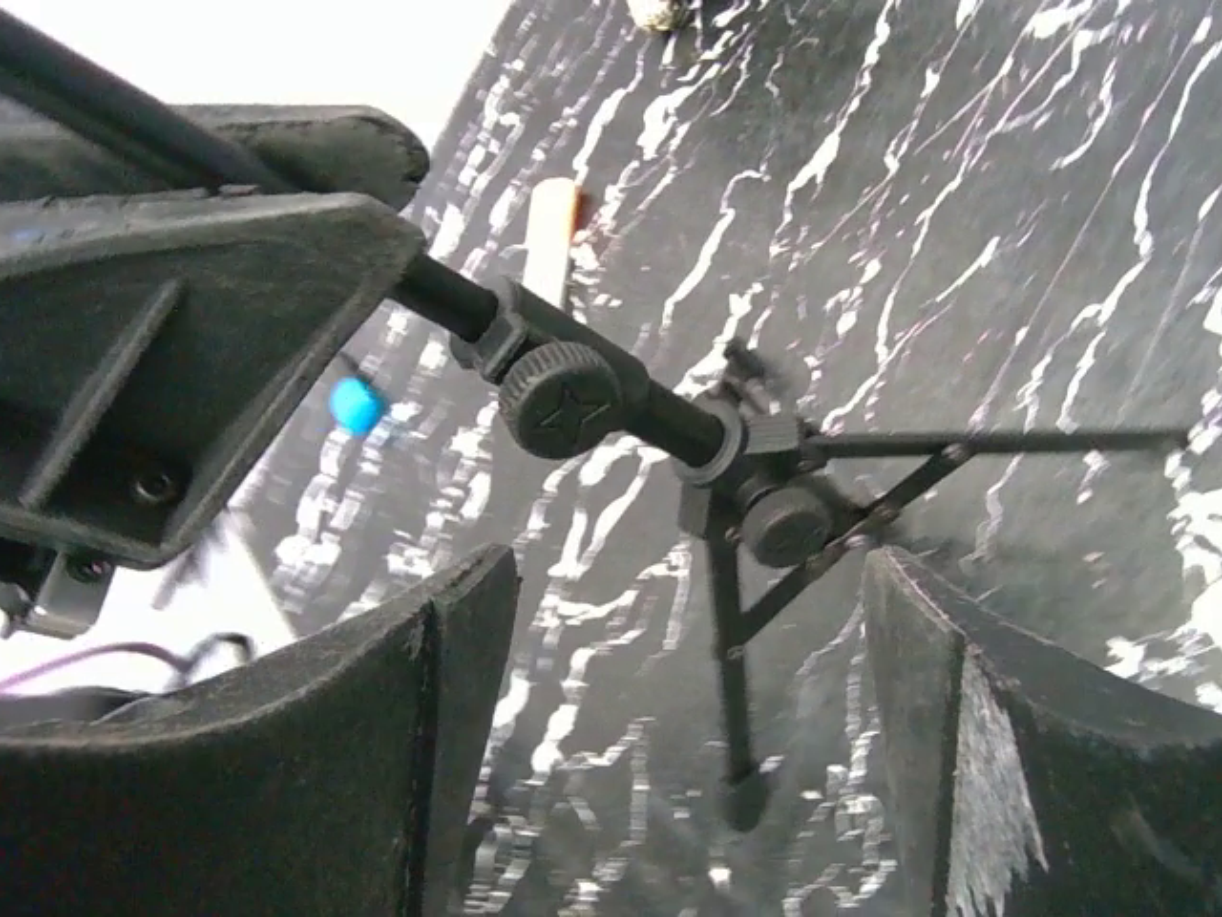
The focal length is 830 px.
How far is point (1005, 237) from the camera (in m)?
0.281
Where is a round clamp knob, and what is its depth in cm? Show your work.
Position in the image: (562, 405)
Endpoints: (509, 425), (615, 372)
Apparent span = sqrt((615 - 509)^2 + (425 - 372)^2) = 119 px
Real span ≈ 2.1 cm
Distance from the camera = focal length * real span / apparent span = 830 * 2.1 / 119 = 14.6 cm
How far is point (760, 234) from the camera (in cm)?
35.8
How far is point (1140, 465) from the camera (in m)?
0.230
